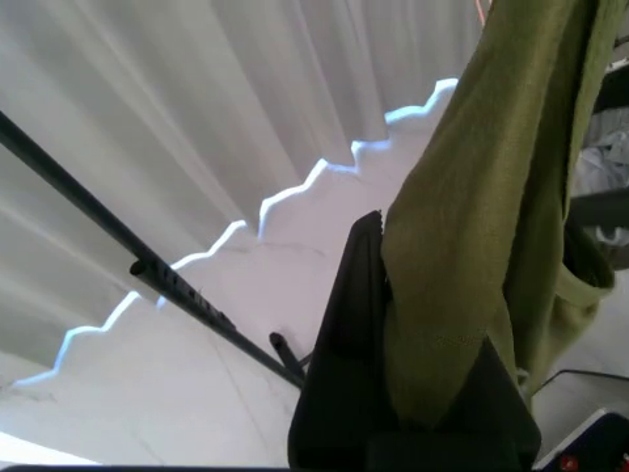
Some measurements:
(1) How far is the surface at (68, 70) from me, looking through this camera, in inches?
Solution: Somewhere near 38.3 in.
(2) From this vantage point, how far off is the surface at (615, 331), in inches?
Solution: 40.0 in from the camera.
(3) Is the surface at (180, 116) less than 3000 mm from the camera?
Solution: Yes
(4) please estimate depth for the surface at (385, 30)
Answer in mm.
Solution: Depth: 1316 mm.
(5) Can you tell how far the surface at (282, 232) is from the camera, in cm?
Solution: The camera is 149.3 cm from the surface at (282, 232).
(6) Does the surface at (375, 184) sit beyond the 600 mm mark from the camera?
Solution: Yes
